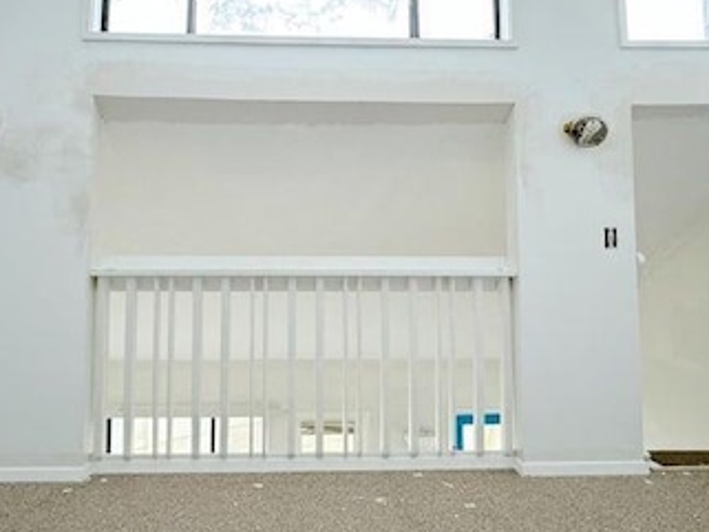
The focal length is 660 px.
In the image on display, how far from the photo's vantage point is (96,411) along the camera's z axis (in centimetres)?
287

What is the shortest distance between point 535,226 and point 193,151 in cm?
169

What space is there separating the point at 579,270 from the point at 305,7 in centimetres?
175

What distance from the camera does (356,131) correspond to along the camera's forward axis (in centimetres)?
325

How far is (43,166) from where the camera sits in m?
2.77

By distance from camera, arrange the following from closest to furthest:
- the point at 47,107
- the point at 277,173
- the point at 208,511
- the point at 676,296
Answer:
the point at 208,511 → the point at 47,107 → the point at 277,173 → the point at 676,296

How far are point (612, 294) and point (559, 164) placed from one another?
0.63 meters

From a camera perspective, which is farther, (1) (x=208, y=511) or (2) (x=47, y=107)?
(2) (x=47, y=107)

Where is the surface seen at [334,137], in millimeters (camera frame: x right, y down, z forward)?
(-109, -646, 3267)

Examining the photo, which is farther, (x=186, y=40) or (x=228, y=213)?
(x=228, y=213)

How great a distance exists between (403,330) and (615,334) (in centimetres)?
174

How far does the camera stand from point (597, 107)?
10.0ft

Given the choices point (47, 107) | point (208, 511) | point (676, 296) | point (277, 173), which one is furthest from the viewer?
point (676, 296)

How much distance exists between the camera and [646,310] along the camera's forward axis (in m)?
4.36

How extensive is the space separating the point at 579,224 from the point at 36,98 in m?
2.48

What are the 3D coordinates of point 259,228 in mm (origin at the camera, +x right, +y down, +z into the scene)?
(-539, -216, 3633)

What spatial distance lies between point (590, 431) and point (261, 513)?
151 centimetres

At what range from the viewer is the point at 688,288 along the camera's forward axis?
4.15 m

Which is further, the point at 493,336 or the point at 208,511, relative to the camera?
the point at 493,336

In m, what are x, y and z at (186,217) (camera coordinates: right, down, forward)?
(-0.93, -0.27, 3.55)

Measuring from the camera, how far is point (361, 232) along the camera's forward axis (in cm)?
373

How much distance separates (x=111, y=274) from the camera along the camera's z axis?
2.86 m

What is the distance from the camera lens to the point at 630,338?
9.87ft
